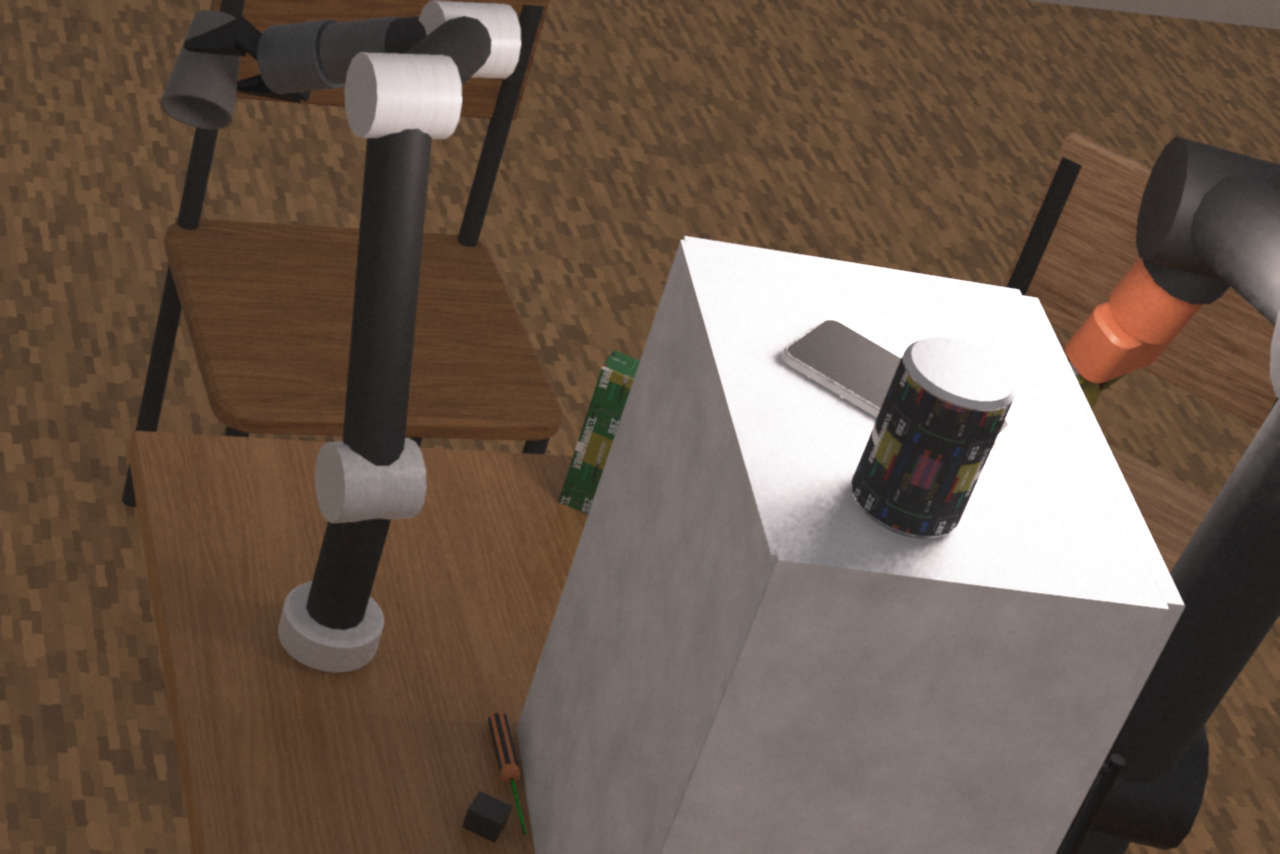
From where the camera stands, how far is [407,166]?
1.884 meters

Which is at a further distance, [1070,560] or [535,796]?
[535,796]

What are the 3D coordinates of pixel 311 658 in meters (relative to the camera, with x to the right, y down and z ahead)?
(-0.270, 0.190, 2.034)

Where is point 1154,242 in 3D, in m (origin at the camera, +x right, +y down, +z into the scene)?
(0.426, -0.153, 2.049)

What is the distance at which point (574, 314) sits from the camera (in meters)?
4.121

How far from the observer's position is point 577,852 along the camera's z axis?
182.9 cm

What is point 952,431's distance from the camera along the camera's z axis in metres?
1.510

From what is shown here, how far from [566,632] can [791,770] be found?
14.45 inches

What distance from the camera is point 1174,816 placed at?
6.199ft

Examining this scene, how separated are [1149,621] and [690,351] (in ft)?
1.210

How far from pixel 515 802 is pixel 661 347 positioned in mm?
416

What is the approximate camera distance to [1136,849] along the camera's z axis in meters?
3.415

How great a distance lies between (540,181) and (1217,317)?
158.6 cm

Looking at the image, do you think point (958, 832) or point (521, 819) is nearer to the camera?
point (958, 832)

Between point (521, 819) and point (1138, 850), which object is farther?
point (1138, 850)

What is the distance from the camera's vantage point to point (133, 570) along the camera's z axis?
3.308 m

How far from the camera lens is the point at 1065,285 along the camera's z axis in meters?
3.268

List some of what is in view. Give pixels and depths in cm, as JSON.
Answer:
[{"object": "screwdriver", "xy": [506, 755], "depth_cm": 200.1}, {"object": "cup", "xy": [203, 80], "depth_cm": 222.9}]
